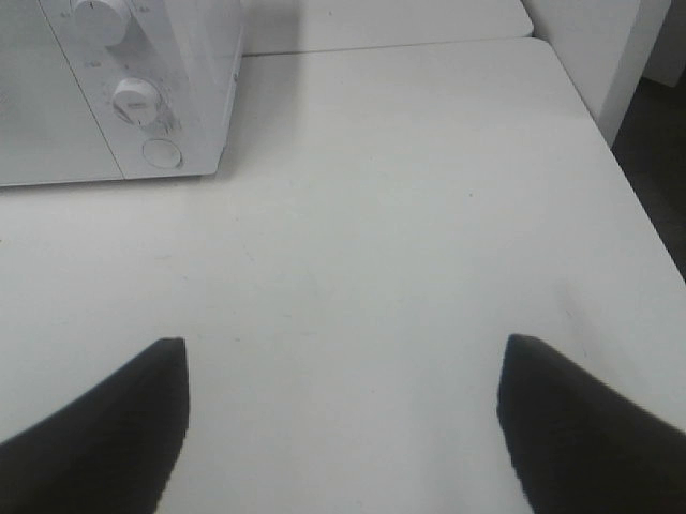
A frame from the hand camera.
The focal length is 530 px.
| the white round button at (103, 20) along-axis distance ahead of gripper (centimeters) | 32.5 |
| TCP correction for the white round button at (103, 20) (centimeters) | 16.7 to the left and 7.9 up |
